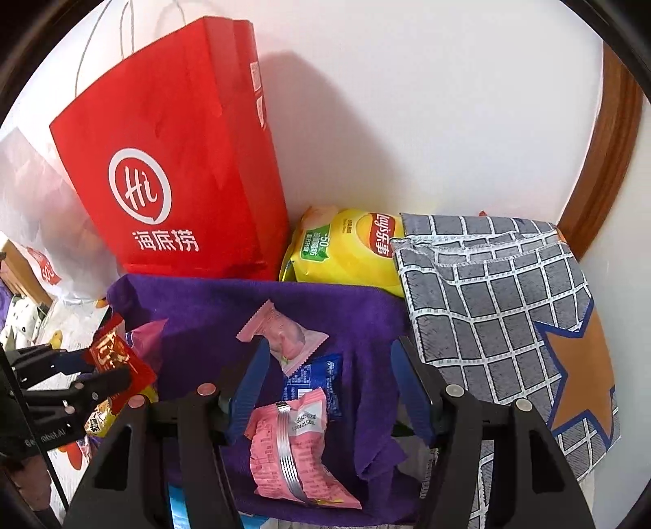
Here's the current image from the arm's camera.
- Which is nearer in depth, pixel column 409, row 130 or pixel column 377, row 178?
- Pixel column 409, row 130.
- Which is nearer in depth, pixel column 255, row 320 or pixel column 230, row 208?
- Pixel column 230, row 208.
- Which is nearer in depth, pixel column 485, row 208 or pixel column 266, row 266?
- Pixel column 266, row 266.
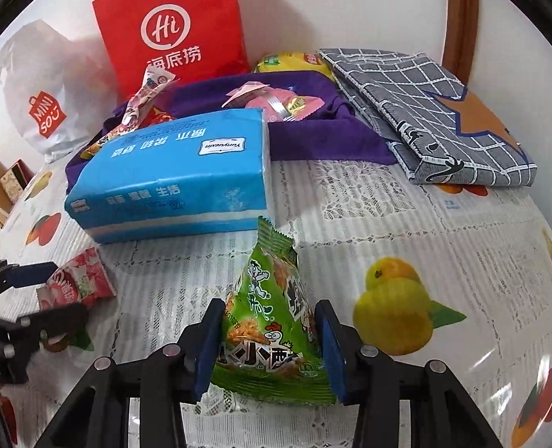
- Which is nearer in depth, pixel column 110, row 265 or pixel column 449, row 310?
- Pixel column 449, row 310.
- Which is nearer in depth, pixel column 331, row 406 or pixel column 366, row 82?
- Pixel column 331, row 406.
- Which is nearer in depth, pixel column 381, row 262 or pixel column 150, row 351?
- Pixel column 150, row 351.
